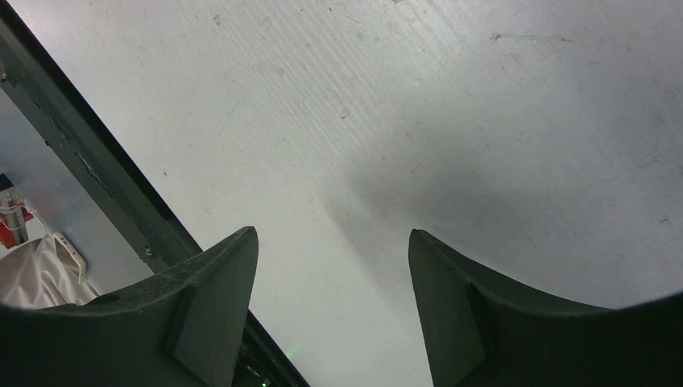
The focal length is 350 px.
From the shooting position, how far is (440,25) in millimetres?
116

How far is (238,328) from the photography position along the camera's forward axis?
0.400ft

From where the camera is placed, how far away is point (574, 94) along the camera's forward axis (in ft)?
0.34

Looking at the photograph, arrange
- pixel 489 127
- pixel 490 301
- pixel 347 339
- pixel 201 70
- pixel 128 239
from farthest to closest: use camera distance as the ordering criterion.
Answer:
1. pixel 128 239
2. pixel 347 339
3. pixel 201 70
4. pixel 489 127
5. pixel 490 301

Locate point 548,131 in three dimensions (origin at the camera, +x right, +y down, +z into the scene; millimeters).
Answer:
(68, -20, 113)

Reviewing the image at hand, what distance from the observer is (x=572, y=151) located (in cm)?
11.2

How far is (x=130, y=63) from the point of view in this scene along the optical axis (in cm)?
23.4

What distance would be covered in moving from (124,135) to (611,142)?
32.6 centimetres

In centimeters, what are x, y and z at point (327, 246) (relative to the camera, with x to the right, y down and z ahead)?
(-0.7, 3.2, 20.9)

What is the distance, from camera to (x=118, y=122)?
0.29 meters

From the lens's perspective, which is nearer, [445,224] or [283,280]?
[445,224]

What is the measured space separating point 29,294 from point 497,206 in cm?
122.7

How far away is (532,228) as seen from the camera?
0.433 feet

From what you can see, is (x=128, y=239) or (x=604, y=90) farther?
(x=128, y=239)

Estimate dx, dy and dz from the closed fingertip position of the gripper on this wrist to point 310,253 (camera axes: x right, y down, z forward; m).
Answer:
(-0.015, 0.020, 0.073)

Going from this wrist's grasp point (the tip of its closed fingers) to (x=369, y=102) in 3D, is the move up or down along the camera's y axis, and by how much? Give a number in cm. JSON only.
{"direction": "up", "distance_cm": 5.6}

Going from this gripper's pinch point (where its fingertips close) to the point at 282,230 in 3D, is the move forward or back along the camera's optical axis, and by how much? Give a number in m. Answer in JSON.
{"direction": "forward", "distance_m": 0.078}

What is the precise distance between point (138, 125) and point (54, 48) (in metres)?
0.11

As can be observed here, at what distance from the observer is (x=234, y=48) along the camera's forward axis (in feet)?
0.57

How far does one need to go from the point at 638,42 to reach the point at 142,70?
25.5 centimetres

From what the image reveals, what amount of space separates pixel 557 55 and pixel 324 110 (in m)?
0.09

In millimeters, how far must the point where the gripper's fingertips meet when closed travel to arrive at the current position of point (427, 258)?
46

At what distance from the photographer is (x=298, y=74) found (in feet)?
0.52

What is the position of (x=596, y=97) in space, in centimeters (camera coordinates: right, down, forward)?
(7.6, -2.8, 10.2)

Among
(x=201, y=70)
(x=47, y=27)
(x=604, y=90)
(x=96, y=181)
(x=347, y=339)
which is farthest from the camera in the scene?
(x=96, y=181)

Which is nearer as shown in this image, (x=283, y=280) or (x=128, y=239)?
(x=283, y=280)

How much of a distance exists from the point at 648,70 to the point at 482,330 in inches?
3.28
